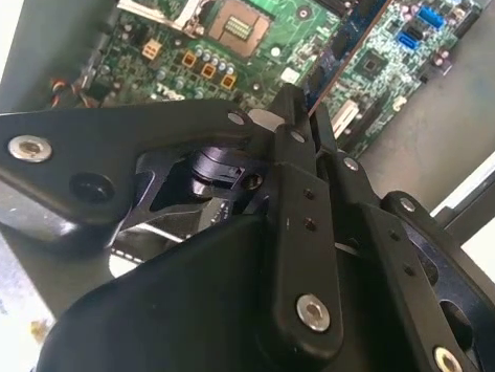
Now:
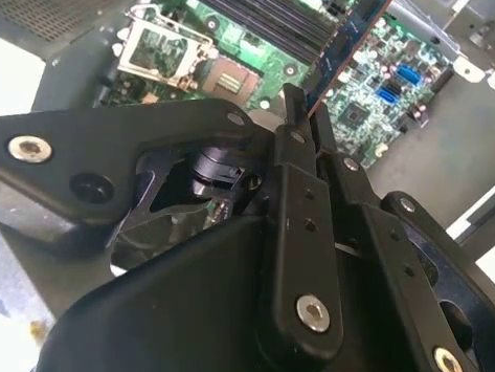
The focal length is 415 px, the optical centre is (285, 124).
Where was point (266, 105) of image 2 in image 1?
[277, 52]
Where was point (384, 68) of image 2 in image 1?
[405, 9]
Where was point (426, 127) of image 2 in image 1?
[449, 74]
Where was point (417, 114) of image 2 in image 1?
[438, 62]
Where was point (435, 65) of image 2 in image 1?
[459, 6]
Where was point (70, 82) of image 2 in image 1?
[66, 5]
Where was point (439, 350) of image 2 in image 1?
on the gripper
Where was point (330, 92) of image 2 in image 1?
hidden
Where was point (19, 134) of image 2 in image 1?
on the gripper
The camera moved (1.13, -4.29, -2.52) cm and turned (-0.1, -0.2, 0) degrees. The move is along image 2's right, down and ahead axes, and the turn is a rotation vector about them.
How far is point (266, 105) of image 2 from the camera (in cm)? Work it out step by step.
In image 1: (277, 52)
Lens distortion: small
Without the rotation = (277, 52) rotated by (0.1, 0.2, 0) degrees = (278, 51)
Parallax in y = 51 - 105 = -54 px
Pixels from centre = 51 - 124 = -73 px
Depth = (focal length × move down - pixels from centre × move ahead) / parallax = (415 × (-4.29) - (-73) × (-2.52)) / (-54) = (-1780.35 - 183.96) / (-54) = -1964.31 / (-54) = 36.4 cm
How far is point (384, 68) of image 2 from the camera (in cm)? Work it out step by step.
In image 1: (405, 9)
Lens distortion: small
Without the rotation = (405, 9) rotated by (0.1, 0.2, 0) degrees = (407, 8)
Parallax in y = 8 - 68 = -60 px
Pixels from centre = 8 - 124 = -116 px
Depth = (focal length × move down - pixels from centre × move ahead) / parallax = (415 × (-4.29) - (-116) × (-2.52)) / (-60) = (-1780.35 - 292.32) / (-60) = -2072.67 / (-60) = 34.5 cm
